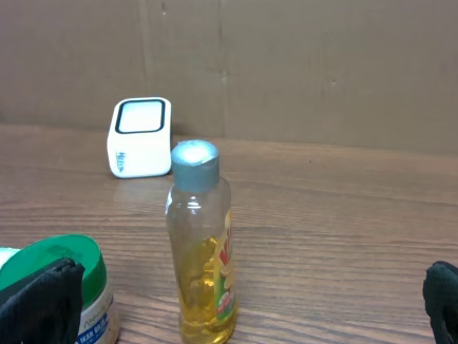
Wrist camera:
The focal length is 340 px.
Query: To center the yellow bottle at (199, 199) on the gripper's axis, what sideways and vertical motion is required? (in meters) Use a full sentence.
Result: It's 0.04 m left and 0.05 m down in the gripper's frame.
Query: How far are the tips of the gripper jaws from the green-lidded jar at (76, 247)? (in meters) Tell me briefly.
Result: 0.21 m in a straight line.
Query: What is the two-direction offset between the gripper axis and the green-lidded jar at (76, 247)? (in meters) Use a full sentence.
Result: It's 0.14 m left and 0.10 m down in the gripper's frame.
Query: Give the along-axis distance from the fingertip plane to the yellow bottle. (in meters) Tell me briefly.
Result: Around 0.12 m to go.
